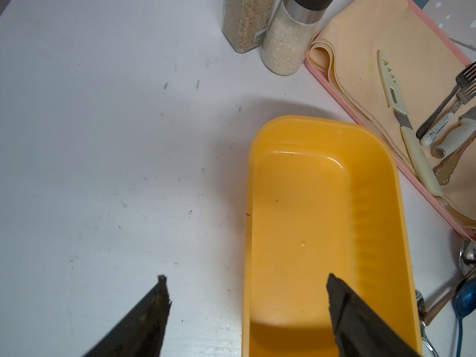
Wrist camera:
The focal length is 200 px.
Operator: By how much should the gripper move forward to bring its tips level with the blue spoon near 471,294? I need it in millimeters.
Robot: Approximately 103 mm.
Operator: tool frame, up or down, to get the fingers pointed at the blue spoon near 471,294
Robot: It's down.
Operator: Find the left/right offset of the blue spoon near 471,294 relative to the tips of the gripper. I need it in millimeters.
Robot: About 293 mm right, I think.
